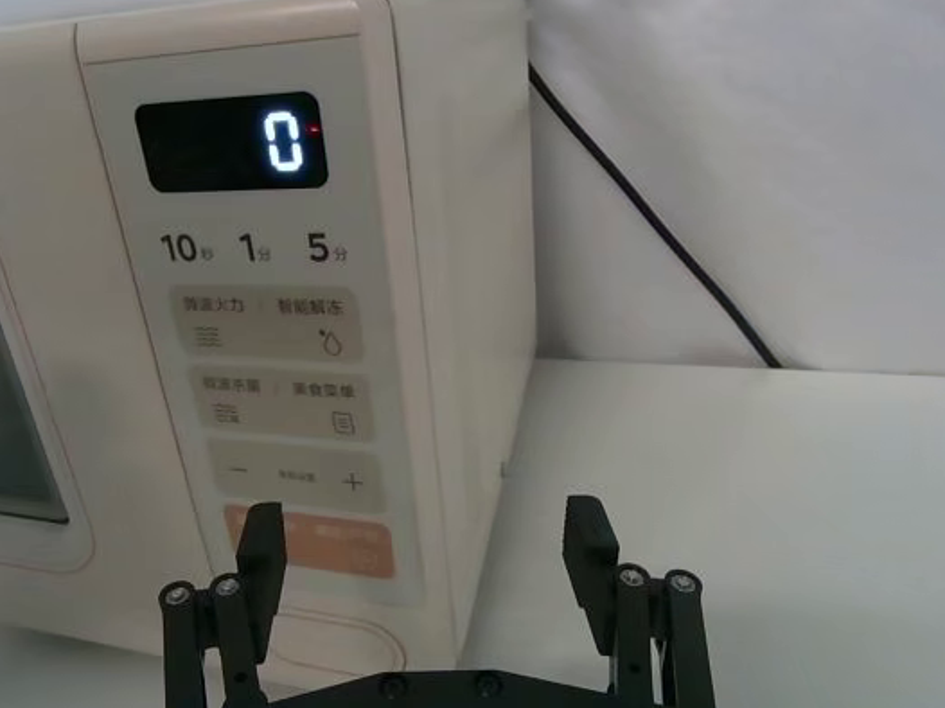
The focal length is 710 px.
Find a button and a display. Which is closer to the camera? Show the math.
Button: pixel (266, 471), depth ~ 22.4 cm
Display: pixel (241, 142), depth ~ 18.1 cm
Depths: 18.1 < 22.4
Closer: display
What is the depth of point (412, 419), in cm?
20.4
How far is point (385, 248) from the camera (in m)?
0.182
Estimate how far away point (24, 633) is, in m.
0.322
